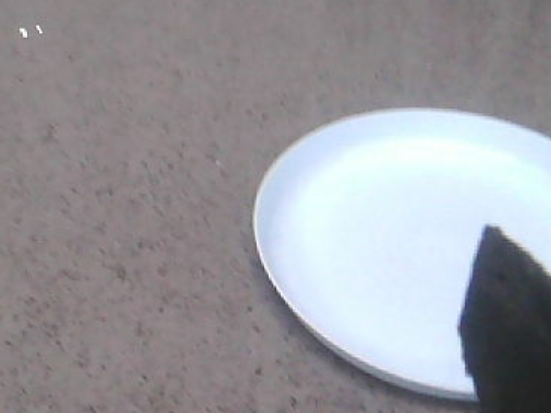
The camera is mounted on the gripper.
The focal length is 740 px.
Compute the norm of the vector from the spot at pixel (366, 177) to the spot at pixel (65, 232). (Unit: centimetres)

It's about 16.6 cm.

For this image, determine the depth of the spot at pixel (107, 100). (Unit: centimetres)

Somewhere near 46.7 cm.

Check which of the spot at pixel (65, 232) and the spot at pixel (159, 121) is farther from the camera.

That's the spot at pixel (159, 121).

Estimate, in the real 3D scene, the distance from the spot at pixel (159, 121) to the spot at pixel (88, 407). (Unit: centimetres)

About 19.5 cm apart.

